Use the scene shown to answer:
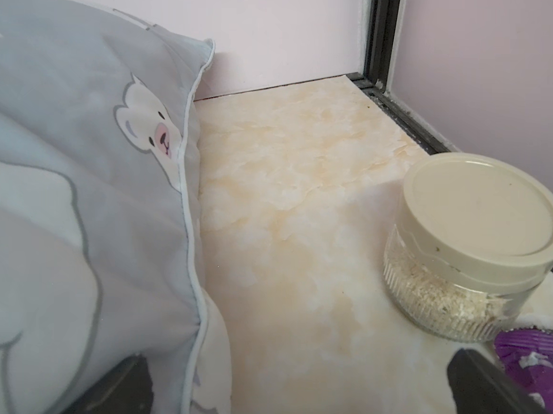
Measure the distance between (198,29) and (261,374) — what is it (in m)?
0.38

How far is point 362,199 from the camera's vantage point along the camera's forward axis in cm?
28.0

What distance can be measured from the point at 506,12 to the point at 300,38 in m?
0.25

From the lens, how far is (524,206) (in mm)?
159

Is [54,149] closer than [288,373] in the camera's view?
Yes

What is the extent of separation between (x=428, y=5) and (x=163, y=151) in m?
0.36

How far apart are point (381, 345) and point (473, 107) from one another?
28.1cm

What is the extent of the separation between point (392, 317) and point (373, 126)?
0.774ft

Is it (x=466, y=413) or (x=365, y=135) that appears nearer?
(x=466, y=413)

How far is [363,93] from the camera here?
442 mm

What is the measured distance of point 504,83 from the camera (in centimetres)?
29.4

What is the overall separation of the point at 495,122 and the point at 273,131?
0.797 ft

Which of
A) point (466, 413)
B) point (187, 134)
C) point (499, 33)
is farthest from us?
point (499, 33)

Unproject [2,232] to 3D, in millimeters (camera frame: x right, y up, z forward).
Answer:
(-76, -6, 96)

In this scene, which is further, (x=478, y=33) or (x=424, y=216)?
(x=478, y=33)

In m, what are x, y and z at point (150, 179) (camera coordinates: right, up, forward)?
(-0.066, 0.014, 0.177)

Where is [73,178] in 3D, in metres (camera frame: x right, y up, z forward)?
(-0.073, 0.010, 0.123)

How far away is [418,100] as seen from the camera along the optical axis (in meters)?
0.42

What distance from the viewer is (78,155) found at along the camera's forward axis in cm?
14.5

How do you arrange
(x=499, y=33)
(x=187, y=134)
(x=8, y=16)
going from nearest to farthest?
(x=8, y=16)
(x=187, y=134)
(x=499, y=33)

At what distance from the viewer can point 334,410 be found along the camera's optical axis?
16.8 centimetres

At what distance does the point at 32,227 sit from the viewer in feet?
0.34

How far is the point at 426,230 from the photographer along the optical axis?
154 mm
